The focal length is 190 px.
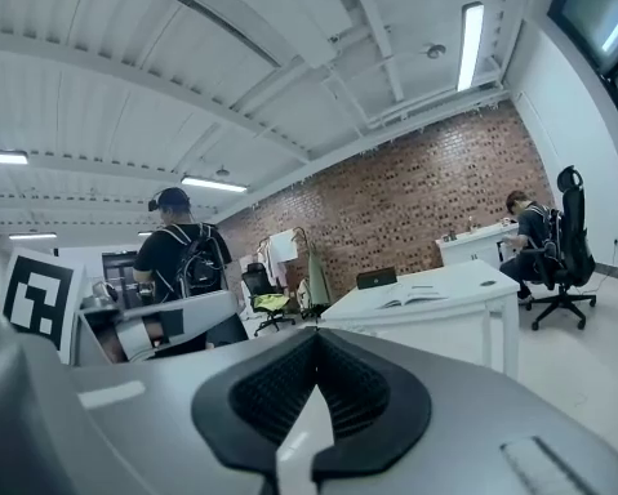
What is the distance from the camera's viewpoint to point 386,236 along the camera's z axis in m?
2.71

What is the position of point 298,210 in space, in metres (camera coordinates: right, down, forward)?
(-0.190, -0.667, 3.488)

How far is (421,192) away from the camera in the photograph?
7.812ft

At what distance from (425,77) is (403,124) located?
0.72 meters

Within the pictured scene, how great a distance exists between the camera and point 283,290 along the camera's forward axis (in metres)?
3.30

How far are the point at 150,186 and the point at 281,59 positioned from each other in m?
3.31

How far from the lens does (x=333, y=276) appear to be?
10.560 feet

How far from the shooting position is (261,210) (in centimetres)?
399.3

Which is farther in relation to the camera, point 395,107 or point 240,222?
point 240,222

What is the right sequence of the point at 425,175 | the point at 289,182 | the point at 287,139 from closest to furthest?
the point at 425,175
the point at 287,139
the point at 289,182

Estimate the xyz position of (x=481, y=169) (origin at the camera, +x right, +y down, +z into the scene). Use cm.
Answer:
(227.0, -100.2, 190.3)

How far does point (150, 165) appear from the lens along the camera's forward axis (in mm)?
2414

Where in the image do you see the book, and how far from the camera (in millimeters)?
(412, 294), 700 millimeters

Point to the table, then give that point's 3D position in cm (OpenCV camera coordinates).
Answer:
(456,302), at (48.5, 19.0, 54.2)

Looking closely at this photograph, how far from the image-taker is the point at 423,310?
600mm

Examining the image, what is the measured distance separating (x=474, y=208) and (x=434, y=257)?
2.797 feet

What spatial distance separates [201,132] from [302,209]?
6.599ft

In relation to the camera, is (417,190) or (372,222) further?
(372,222)

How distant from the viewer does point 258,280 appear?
3.21 metres
